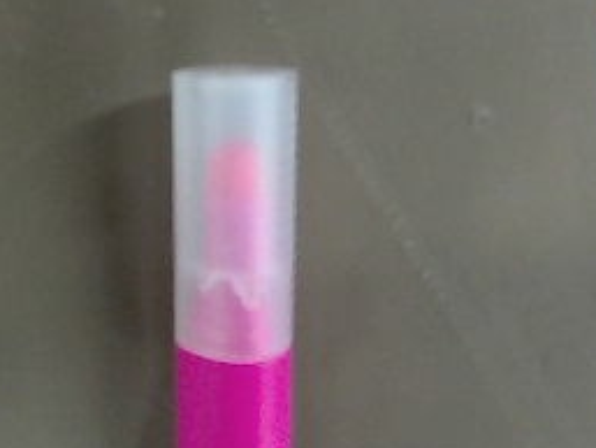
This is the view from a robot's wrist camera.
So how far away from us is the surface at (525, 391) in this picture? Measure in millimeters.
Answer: 165
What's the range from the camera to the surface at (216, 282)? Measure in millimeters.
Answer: 139
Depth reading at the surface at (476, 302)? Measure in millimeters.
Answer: 160
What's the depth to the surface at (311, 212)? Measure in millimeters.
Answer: 154
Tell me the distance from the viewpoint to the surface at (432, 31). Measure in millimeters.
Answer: 151
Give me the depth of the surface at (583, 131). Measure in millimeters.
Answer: 157
